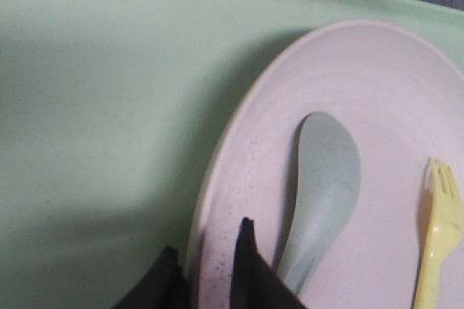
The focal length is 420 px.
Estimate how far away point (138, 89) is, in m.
0.155
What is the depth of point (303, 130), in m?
0.185
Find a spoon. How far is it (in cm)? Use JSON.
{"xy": [329, 158], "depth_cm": 18.2}
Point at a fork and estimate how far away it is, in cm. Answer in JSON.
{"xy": [446, 224], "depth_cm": 22.9}
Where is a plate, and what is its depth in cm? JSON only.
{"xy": [408, 107], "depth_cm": 22.6}
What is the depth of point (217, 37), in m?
0.178
